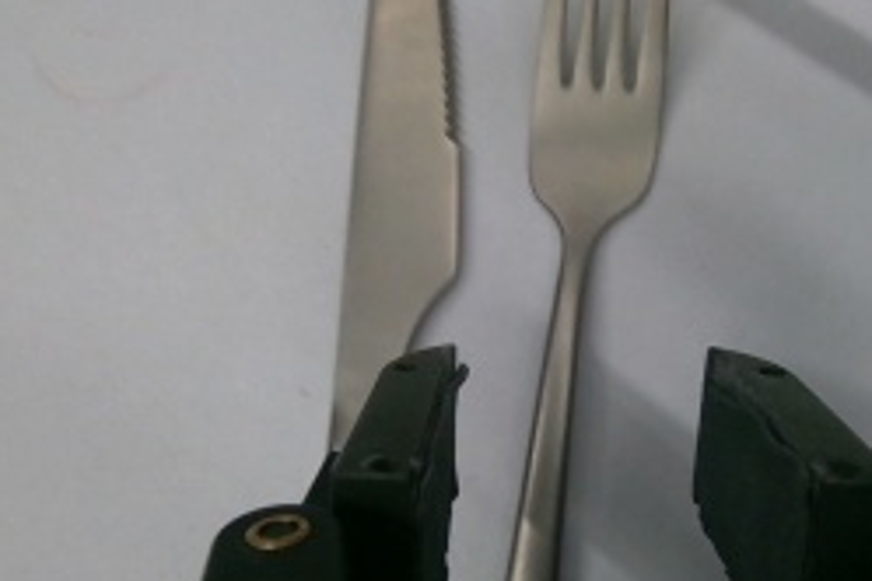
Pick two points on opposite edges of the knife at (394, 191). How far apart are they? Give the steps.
Real span: about 2.1 cm
Edge pixels: (351, 187), (456, 197)
Span in pixels = sqrt((456 - 351)^2 + (197 - 187)^2) = 105 px
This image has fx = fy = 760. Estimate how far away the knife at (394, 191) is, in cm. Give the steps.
Depth = focal length * real span / span in pixels = 760 * 2.1 / 105 = 15.2 cm
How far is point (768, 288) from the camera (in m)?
0.131
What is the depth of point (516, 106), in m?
0.144
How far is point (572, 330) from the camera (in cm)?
13.4
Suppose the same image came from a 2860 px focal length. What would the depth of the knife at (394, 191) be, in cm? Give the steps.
Depth = focal length * real span / span in pixels = 2860 * 2.1 / 105 = 57.2 cm
